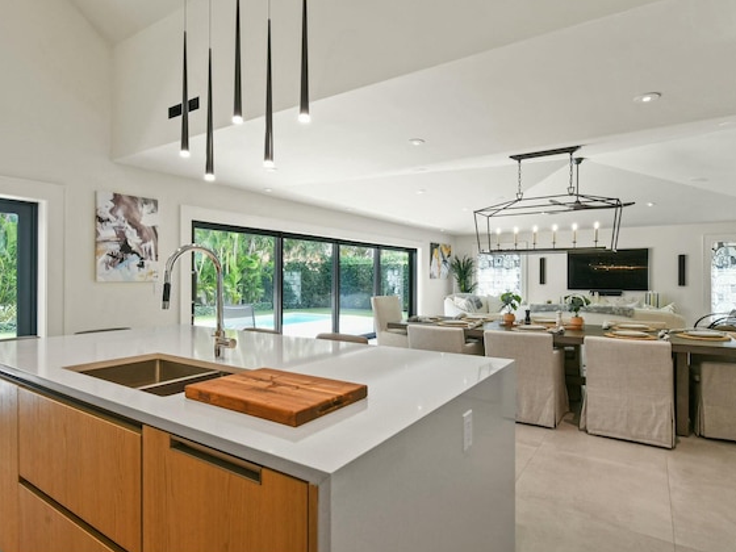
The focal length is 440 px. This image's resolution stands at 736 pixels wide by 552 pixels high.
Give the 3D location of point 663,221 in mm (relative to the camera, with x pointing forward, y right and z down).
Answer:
(8504, 5794, -1071)

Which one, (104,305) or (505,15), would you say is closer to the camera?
(505,15)

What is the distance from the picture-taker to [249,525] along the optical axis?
3.12 ft

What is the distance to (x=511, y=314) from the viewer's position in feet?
14.5

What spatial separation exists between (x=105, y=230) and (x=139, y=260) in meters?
0.40

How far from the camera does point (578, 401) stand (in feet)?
13.6

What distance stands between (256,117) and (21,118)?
7.02 ft

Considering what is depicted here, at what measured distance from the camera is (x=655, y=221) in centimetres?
855

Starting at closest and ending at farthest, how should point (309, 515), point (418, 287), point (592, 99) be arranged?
point (309, 515)
point (592, 99)
point (418, 287)

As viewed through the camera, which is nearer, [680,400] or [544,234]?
[680,400]

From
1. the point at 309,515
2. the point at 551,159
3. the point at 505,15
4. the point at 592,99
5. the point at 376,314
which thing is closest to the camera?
the point at 309,515

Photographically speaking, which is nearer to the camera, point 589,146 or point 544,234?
point 589,146

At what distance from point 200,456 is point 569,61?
2.30 metres

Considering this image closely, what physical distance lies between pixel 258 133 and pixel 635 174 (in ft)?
19.0

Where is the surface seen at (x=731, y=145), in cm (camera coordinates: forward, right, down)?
(412, 346, -125)

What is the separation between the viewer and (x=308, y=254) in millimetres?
6701

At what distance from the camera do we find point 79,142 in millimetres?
3934

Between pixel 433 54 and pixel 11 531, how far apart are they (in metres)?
2.81

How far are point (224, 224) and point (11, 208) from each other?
1.95 meters

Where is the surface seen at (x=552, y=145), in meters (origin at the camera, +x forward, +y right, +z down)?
(3.39, 1.44, -1.02)

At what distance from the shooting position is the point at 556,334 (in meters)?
3.77

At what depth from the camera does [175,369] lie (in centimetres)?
208

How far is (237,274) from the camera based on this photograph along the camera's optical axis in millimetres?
5513
